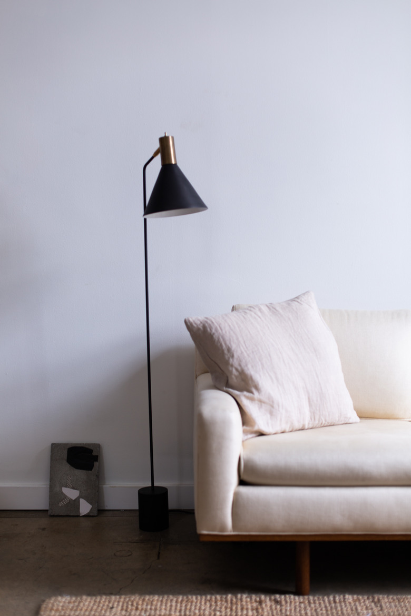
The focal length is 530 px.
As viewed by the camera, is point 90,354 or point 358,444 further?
point 90,354

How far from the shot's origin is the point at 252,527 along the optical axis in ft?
4.90

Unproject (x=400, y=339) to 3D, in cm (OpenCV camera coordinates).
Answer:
(77, 13, 207)

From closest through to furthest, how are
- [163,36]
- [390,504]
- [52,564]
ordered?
[390,504]
[52,564]
[163,36]

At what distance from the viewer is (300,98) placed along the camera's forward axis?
2354mm

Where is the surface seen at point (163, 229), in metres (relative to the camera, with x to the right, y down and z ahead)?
(-0.19, -0.35, 2.36)

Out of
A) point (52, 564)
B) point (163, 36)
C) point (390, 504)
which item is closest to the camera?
point (390, 504)

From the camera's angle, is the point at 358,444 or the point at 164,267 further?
the point at 164,267

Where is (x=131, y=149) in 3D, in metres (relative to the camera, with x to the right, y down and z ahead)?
(-0.33, -0.71, 2.35)

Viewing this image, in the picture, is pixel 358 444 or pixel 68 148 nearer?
pixel 358 444

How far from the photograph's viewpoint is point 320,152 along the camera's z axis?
2.36 m

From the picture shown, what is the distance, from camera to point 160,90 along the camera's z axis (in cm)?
234

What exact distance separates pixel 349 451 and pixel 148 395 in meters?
1.07

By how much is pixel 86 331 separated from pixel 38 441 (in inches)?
21.3

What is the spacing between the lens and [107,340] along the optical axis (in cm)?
237

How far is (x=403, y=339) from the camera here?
208 centimetres

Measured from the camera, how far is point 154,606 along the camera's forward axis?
1.51 meters

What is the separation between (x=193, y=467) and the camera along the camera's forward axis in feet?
7.84

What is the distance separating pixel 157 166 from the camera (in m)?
2.33

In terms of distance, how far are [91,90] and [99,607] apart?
79.5 inches

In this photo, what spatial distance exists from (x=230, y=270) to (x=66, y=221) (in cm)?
76

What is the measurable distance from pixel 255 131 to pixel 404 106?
2.23 feet

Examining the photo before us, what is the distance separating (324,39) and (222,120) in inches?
22.7
